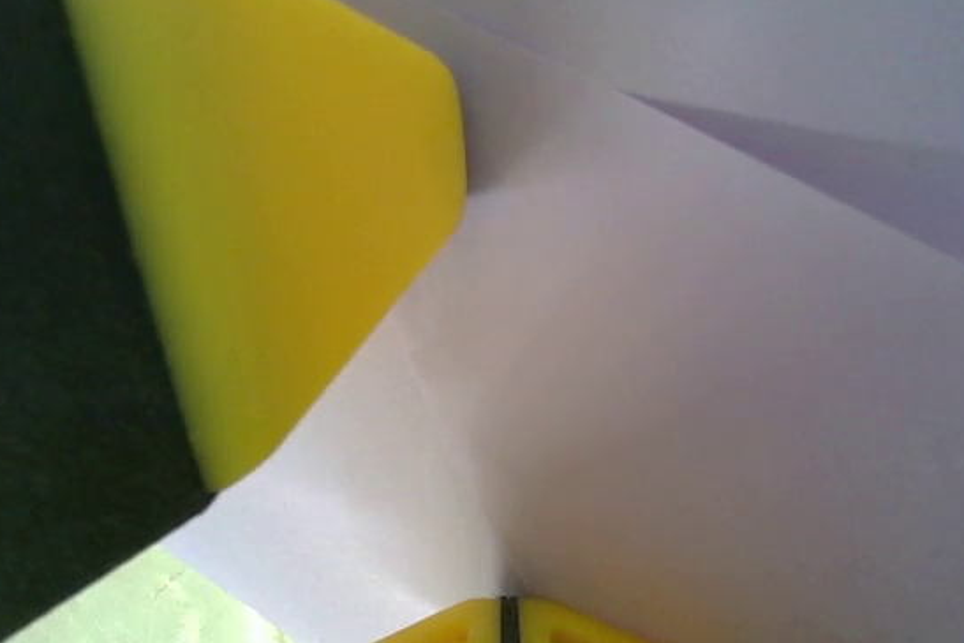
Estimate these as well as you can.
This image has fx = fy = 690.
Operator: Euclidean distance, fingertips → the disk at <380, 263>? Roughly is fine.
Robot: I'd need a view that shows the disk, and this one doesn't.
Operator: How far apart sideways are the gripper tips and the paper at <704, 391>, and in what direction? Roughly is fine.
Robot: Right: 2 centimeters
